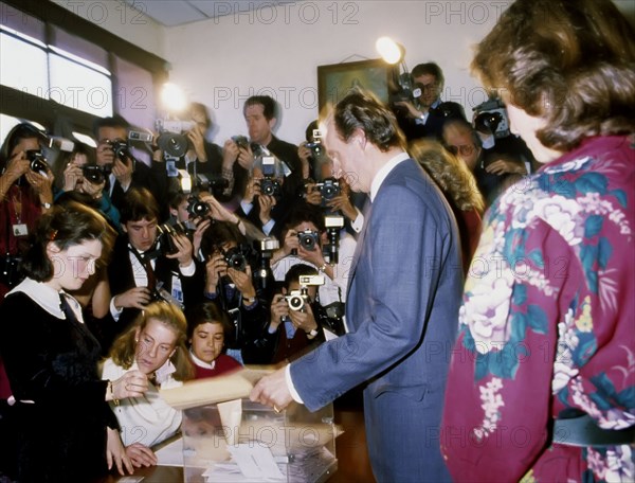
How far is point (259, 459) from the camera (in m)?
1.333
